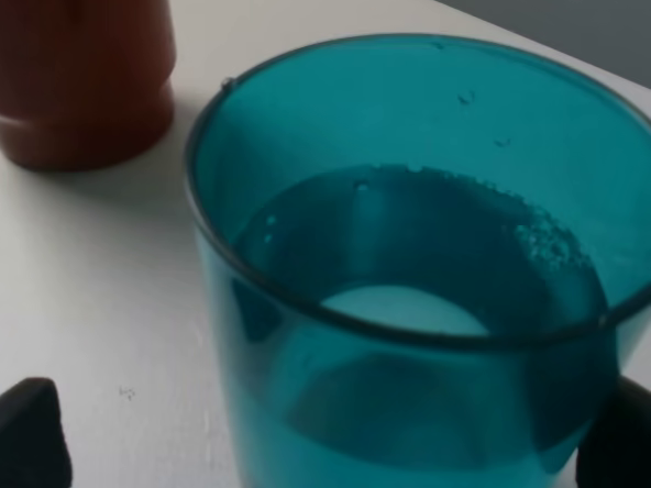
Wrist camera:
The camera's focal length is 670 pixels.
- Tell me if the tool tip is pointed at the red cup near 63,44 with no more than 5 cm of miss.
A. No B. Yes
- A
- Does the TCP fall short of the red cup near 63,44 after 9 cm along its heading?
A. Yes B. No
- A
